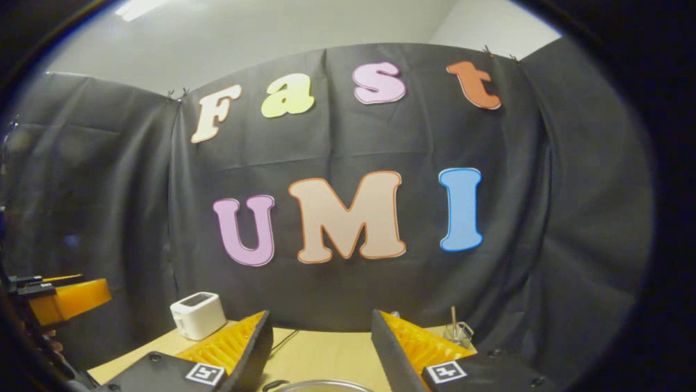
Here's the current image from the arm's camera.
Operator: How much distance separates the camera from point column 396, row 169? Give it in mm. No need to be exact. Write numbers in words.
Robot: Seven hundred forty-eight millimetres.
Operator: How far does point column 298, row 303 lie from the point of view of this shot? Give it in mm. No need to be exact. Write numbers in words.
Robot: Seven hundred forty-one millimetres.
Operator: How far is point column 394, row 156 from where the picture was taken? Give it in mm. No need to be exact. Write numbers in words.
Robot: Seven hundred fifty-three millimetres.
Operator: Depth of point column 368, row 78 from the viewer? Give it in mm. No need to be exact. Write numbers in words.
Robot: Eight hundred seven millimetres.
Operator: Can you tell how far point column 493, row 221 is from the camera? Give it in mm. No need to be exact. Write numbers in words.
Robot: Seven hundred nineteen millimetres.
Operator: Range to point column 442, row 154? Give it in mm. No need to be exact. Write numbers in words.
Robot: Seven hundred forty-three millimetres.
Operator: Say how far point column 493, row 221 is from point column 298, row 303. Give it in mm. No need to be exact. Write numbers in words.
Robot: Eight hundred thirty millimetres.
